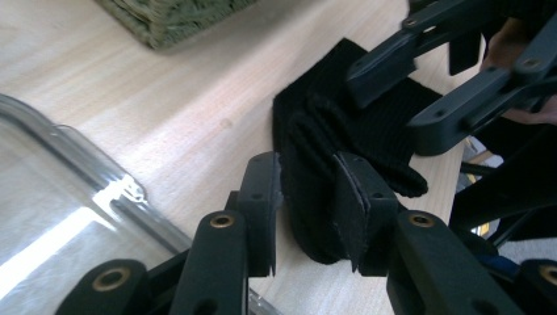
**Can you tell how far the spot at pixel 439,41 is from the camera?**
15.2 centimetres or so.

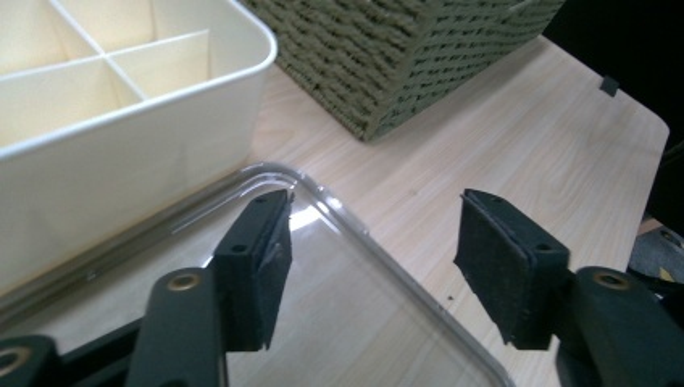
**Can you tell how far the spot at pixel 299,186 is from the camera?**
21.7 centimetres or so.

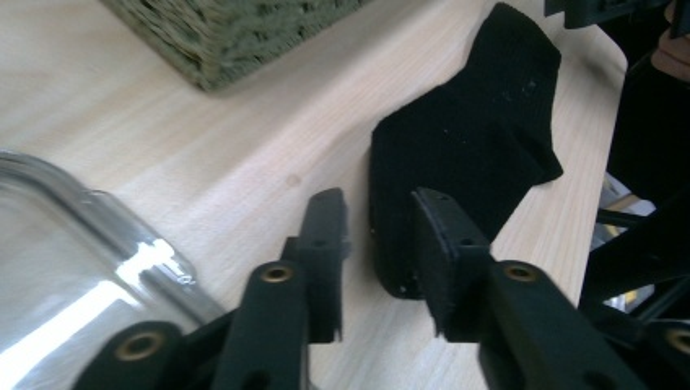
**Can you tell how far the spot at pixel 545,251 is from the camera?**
19.3 centimetres or so.

